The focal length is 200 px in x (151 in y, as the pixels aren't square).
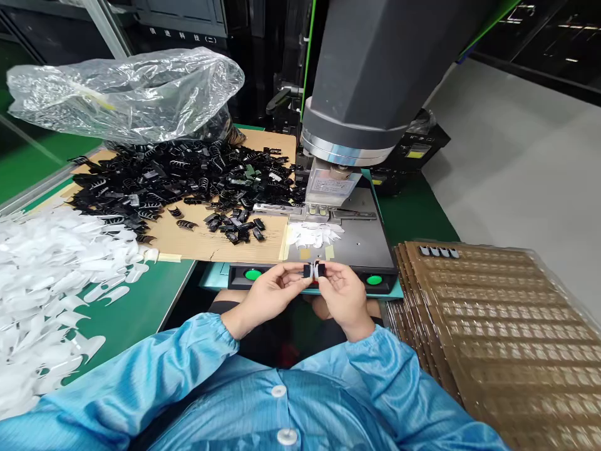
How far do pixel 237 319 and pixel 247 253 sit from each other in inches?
7.13

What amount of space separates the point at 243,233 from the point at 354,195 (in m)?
0.398

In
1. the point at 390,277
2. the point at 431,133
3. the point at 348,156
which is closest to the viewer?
the point at 348,156

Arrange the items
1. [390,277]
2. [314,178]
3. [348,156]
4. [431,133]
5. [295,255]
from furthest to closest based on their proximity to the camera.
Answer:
[431,133] > [390,277] > [295,255] > [314,178] > [348,156]

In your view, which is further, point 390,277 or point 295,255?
point 390,277

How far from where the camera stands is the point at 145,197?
19.12 inches

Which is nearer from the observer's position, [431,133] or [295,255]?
[295,255]

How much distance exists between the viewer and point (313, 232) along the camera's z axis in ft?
1.667

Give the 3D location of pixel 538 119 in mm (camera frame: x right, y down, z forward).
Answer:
(1823, -1079, 1447)

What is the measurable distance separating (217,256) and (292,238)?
174 mm

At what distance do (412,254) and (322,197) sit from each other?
0.428m

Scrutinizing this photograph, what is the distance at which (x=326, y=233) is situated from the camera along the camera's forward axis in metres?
0.512

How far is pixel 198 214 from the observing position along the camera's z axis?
49.9 centimetres

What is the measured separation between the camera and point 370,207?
2.027 ft

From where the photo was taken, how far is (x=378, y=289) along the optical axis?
0.525 meters

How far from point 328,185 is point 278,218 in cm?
20.3

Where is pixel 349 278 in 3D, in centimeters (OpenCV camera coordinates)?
(8.7, 12.5, 35.1)

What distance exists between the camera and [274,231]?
19.64 inches

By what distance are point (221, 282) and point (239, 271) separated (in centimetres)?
6.7

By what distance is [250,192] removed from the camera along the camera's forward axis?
52.2 cm

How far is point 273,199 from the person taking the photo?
0.535 m

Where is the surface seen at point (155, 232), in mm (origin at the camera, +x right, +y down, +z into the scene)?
(-327, 21, 465)
